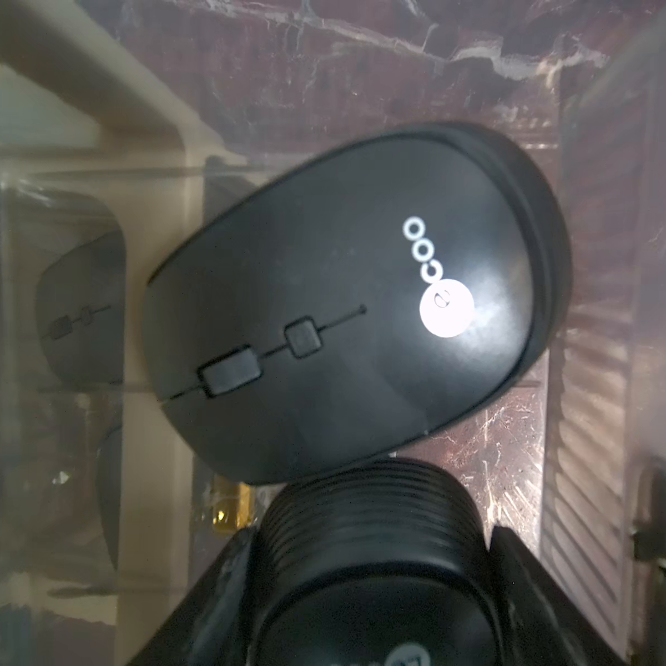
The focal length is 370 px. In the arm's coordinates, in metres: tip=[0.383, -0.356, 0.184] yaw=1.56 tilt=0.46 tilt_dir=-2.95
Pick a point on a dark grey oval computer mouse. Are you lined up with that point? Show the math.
Dark grey oval computer mouse: pixel (361, 303)
Where the gripper would land: (373, 542)
Gap right in the image ≈ -0.001 m
Gap up in the image ≈ 0.056 m
Image right, in the arm's axes = (cos(yaw), sin(yaw)) = (cos(1.56), sin(1.56)) = (0.011, 1.000)
Image up, in the arm's axes = (-sin(yaw), cos(yaw)) = (-1.000, 0.011)
Move = gap right × image right + gap up × image up = -0.001 × (0.011, 1.000) + 0.056 × (-1.000, 0.011) = (-0.056, 0.000) m
Target = tip + move = (0.383, -0.356) + (-0.056, 0.000) = (0.327, -0.356) m
Length of the move = √((-0.056)² + 0.000²) = 0.056 m
Lined up (within 0.02 m)? 0.056 ≥ 0.02, so no
